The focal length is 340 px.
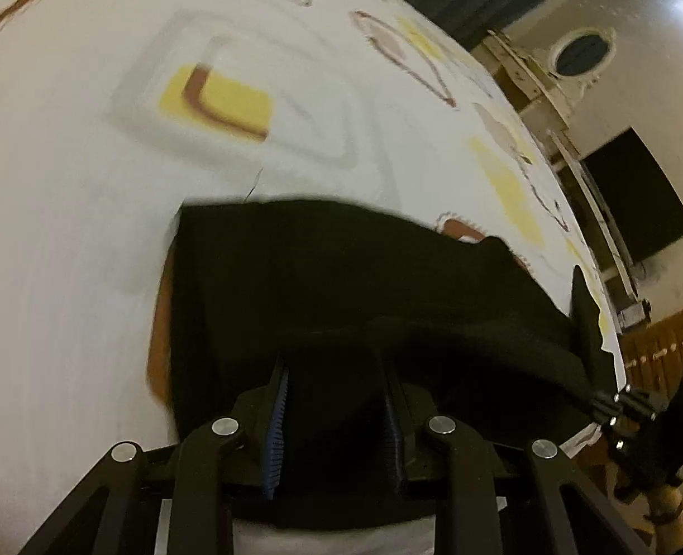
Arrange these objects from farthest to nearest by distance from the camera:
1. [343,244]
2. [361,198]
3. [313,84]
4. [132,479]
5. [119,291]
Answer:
[313,84]
[361,198]
[343,244]
[119,291]
[132,479]

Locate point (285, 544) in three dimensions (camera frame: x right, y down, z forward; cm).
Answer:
(-2.6, 12.5, 12.3)

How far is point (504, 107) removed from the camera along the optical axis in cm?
109.4

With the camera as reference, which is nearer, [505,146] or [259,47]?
[259,47]

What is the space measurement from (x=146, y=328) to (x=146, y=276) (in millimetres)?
25

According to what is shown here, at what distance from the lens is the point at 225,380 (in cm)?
13.7

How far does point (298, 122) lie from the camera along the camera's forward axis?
26.3cm

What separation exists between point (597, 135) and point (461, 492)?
9.313ft

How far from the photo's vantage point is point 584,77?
6.229 feet

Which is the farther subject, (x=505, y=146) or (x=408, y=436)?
(x=505, y=146)

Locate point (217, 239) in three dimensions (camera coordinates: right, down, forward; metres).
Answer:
(-0.062, -0.019, 0.163)

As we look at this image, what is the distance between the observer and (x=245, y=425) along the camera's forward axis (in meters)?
0.08

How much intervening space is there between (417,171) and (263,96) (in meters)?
0.18

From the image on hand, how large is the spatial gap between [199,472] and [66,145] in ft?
0.60

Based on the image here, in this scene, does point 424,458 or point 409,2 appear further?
point 409,2

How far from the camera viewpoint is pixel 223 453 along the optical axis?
0.223ft

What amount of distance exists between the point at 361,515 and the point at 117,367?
13.3 cm

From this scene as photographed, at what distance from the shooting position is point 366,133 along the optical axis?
1.051 ft

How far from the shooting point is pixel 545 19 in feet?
7.29

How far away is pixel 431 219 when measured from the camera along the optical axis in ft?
1.06

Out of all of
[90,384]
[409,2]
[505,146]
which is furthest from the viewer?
[409,2]

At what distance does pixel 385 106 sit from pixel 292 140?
195mm

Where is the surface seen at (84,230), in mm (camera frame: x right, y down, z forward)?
(-122, -22, 128)
